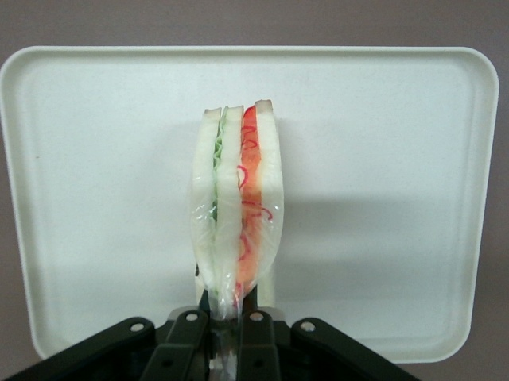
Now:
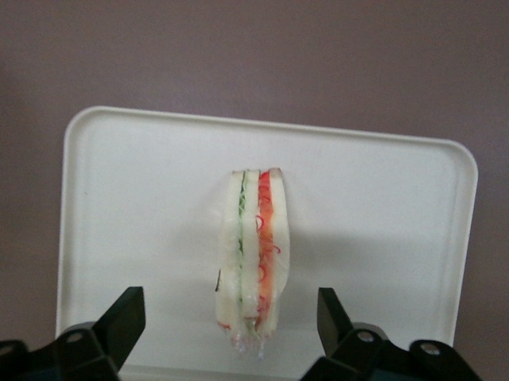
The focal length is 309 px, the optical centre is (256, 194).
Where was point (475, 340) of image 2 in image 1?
[498, 277]
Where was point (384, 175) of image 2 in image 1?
[386, 99]
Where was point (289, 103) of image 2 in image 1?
[265, 21]
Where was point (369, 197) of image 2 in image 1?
[370, 127]
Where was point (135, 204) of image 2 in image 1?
[97, 163]
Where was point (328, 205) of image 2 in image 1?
[322, 142]
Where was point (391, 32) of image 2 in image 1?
out of view
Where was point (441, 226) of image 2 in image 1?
[456, 153]
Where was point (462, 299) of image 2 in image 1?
[483, 234]
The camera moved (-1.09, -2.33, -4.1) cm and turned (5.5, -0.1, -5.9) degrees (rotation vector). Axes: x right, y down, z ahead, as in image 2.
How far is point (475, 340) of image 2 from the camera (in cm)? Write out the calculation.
In image 1: (498, 277)
Lens distortion: small
With the camera's turn undone = (498, 277) rotated by (-5.5, 0.1, 5.9) degrees = (496, 336)
Disparity in x = 496 - 475 = 21 px
Pixels from centre = 496 - 256 = 240 px
Depth = (focal length × move right - pixels from centre × move ahead) / disparity = (309 × (-1.09) - 240 × (-4.1)) / 21 = (-336.81 - (-984)) / 21 = 647.19 / 21 = 30.8 cm
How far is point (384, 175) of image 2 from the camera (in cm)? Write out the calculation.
In image 1: (386, 99)
Lens distortion: small
With the camera's turn undone = (386, 99) rotated by (-5.5, 0.1, 5.9) degrees = (391, 144)
Disparity in y = 144 - 175 = -31 px
Pixels from centre = 144 - 194 = -50 px
Depth = (focal length × move down - pixels from centre × move ahead) / disparity = (309 × (-2.33) - (-50) × (-4.1)) / (-31) = (-719.97 - 205) / (-31) = -924.97 / (-31) = 29.8 cm
